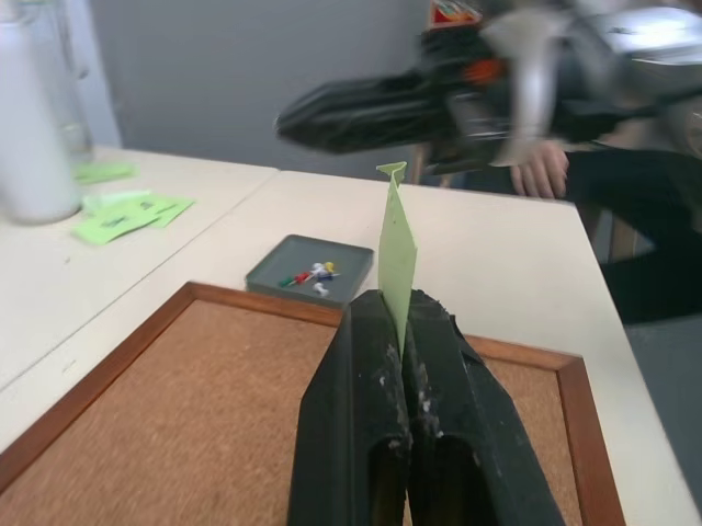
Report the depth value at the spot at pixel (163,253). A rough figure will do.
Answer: approximately 42 cm
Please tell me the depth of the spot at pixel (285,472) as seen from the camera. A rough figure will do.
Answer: approximately 21 cm
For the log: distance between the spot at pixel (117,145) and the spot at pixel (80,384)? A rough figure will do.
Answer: approximately 75 cm
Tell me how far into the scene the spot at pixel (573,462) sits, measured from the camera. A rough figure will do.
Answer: approximately 22 cm
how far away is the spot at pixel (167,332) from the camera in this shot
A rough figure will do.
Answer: approximately 30 cm
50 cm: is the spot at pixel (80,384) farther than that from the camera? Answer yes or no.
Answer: no
